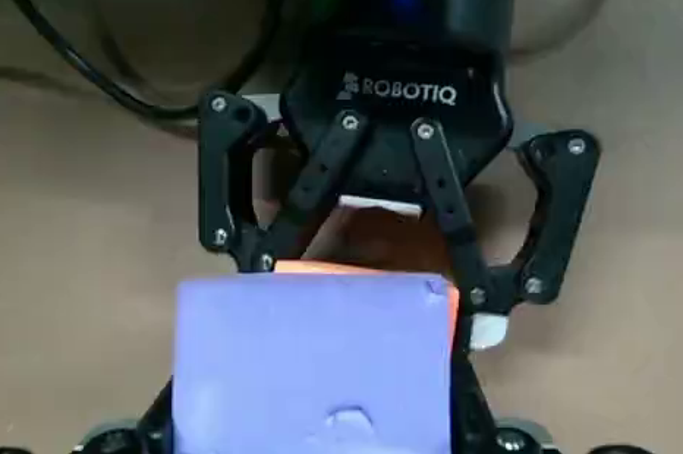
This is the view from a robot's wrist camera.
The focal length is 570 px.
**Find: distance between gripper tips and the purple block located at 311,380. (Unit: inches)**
1.5

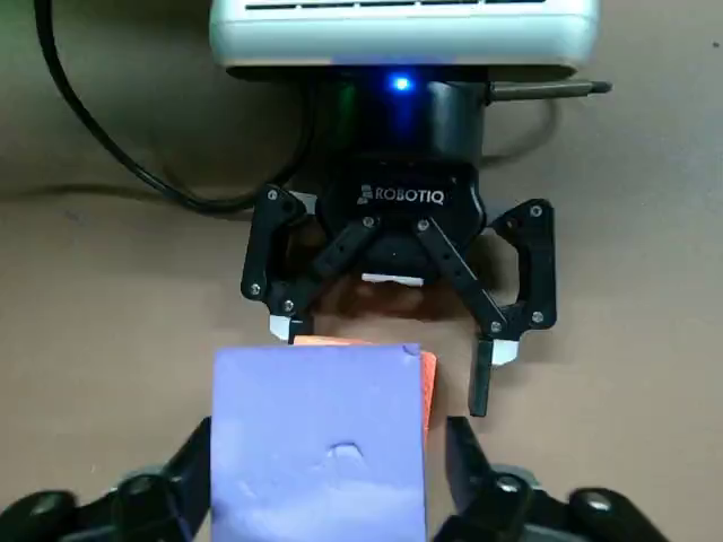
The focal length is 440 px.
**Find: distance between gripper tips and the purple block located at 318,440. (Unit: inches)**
1.1

